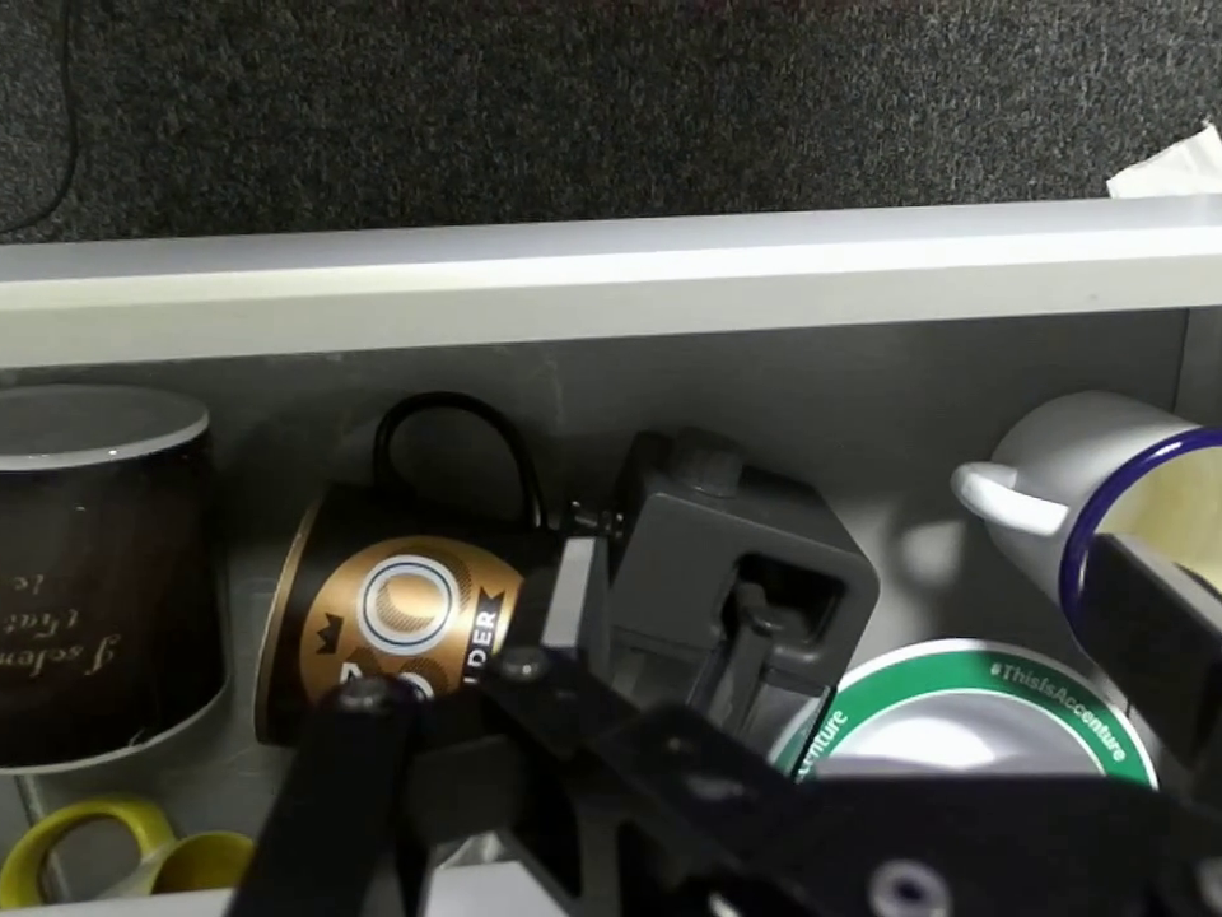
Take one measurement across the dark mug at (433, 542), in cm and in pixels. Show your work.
Actual size ≈ 9.6 cm
Opposite edges: (274, 596), (542, 506)
Size in the image = sqrt((542 - 274)^2 + (596 - 506)^2) = 283 px
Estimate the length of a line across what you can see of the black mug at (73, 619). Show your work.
Actual size ≈ 12.4 cm
Opposite edges: (33, 388), (98, 762)
Size in the image = sqrt((98 - 33)^2 + (762 - 388)^2) = 380 px
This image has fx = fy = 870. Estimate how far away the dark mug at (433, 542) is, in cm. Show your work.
Distance from the camera = focal length * actual size / size in the image = 870 * 9.6 / 283 = 29.5 cm
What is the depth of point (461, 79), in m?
0.923
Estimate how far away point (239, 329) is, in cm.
18.5
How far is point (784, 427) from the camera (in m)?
0.334
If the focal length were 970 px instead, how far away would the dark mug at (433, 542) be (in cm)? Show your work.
Distance from the camera = focal length * actual size / size in the image = 970 * 9.6 / 283 = 32.9 cm
